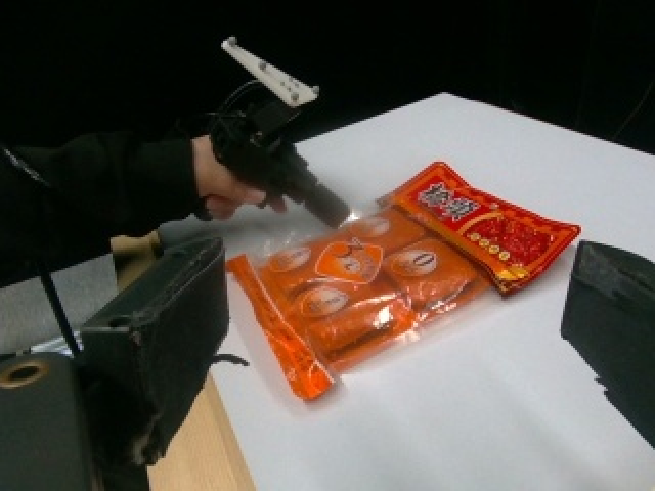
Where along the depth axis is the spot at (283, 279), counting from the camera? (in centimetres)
Maybe 38.4 cm.

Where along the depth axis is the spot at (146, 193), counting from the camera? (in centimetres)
Maybe 40.5 cm.

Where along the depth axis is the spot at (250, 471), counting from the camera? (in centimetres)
Maybe 25.9 cm.

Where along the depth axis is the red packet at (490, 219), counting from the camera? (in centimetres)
Maybe 38.6 cm.

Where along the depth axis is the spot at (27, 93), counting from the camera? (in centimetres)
Maybe 99.8 cm.

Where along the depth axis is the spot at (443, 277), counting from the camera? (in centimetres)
Maybe 34.6 cm.

